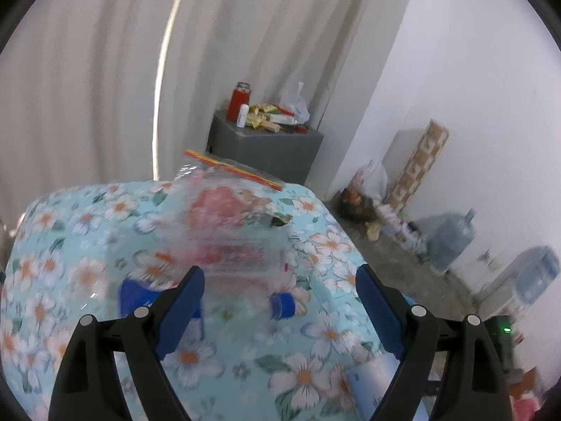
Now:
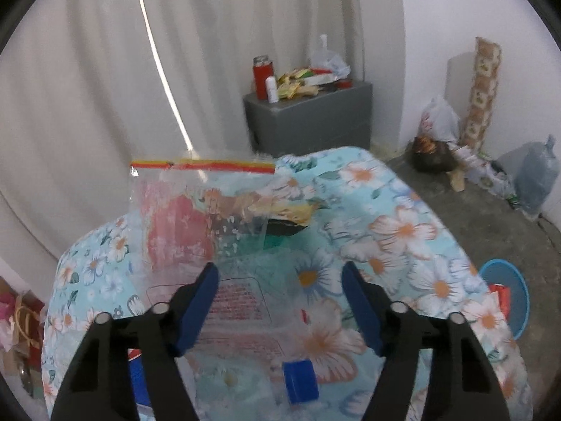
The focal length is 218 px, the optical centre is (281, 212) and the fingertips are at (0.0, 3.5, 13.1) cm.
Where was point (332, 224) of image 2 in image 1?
[289, 230]
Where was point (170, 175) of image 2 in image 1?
[218, 171]
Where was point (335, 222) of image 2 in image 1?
[290, 229]
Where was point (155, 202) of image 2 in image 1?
[202, 184]
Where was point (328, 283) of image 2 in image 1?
[288, 259]
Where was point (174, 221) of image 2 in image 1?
[219, 200]
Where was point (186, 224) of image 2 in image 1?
[228, 204]
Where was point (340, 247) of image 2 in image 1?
[293, 243]
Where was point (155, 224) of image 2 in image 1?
[202, 198]
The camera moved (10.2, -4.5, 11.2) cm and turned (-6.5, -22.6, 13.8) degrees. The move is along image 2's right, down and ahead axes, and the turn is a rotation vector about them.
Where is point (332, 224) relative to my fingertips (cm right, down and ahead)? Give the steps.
Match in image 1: (289, 230)
Lens distortion: small
Corrected for the turn = (289, 230) rotated by (6.5, 22.6, -13.8) degrees = (382, 192)
Shift in x = 382 − 332 = 50 px
Pixels from centre = 382 − 281 = 101 px
Depth = (focal length × move right − pixels from centre × move ahead) / shift = (218 × 10.2 − 101 × 11.2) / 50 = (2223.6 − 1131.2) / 50 = 1092.4 / 50 = 21.8 cm
Right of the camera ≈ 5.3 cm
Down from the camera ≈ 1.2 cm
From the fingertips = (right, down, depth) − fingertips = (5.3, 1.2, 21.8) − (0.0, 3.5, 13.1) = (5.3, -2.3, 8.7) cm
If I closed now, would that point be between the fingertips? no
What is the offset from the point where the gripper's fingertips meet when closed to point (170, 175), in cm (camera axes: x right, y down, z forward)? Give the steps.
Match in image 1: (218, 171)
Lens distortion: large, but it has little effect on this depth
Corrected for the turn = (218, 171) rotated by (6.5, 22.6, -13.8) degrees = (294, 153)
Shift in x = 294 − 170 = 124 px
Pixels from centre = 294 − 281 = 13 px
Depth = (focal length × move right − pixels from centre × move ahead) / shift = (218 × 10.2 − 13 × 11.2) / 124 = (2223.6 − 145.6) / 124 = 2078 / 124 = 16.8 cm
Right of the camera ≈ -9.6 cm
Down from the camera ≈ -3.2 cm
From the fingertips = (right, down, depth) − fingertips = (-9.6, -3.2, 16.8) − (0.0, 3.5, 13.1) = (-9.6, -6.7, 3.7) cm
If I closed now, would that point be between the fingertips? no
